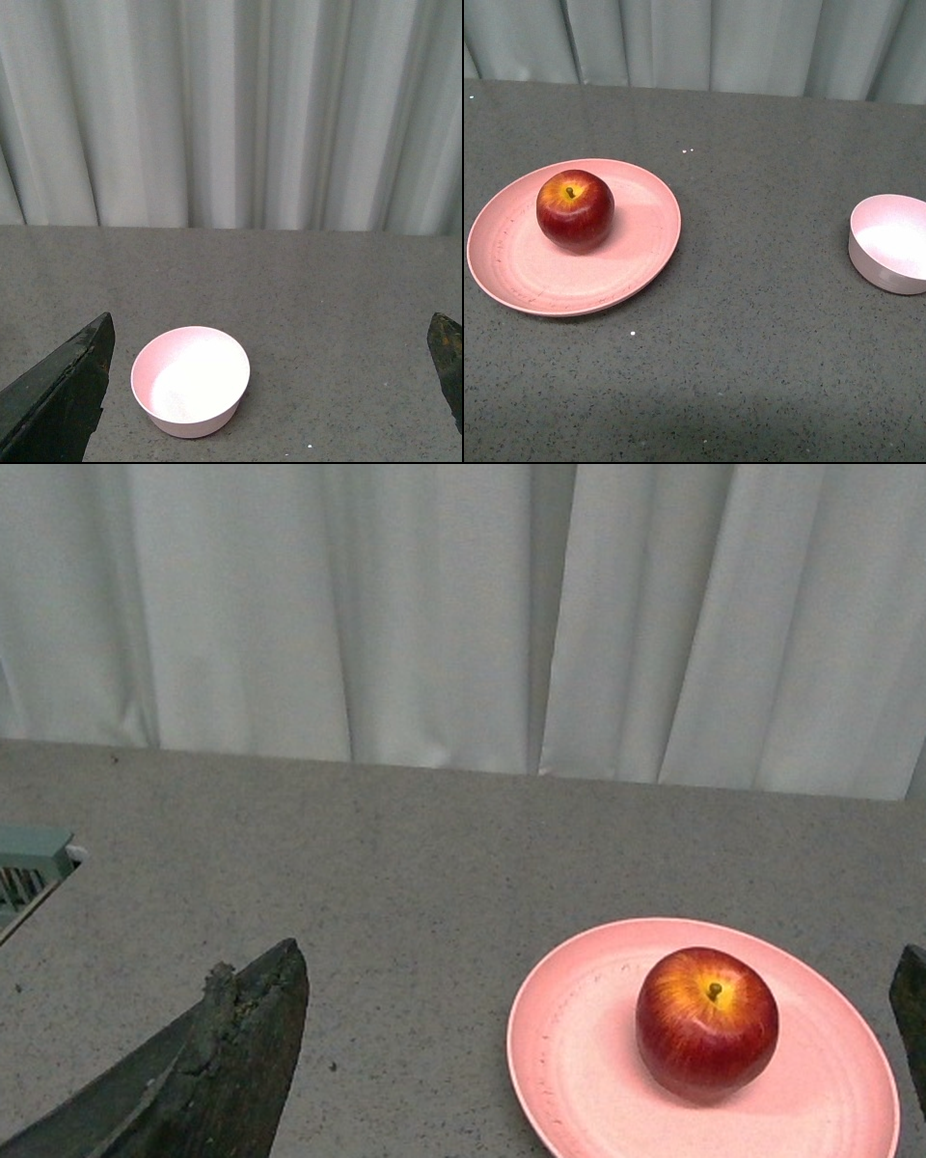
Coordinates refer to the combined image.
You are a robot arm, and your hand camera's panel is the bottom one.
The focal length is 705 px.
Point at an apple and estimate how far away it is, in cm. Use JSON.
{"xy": [706, 1020], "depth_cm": 37.5}
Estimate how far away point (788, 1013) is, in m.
0.463
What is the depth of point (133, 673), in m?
0.727
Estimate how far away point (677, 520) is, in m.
0.611
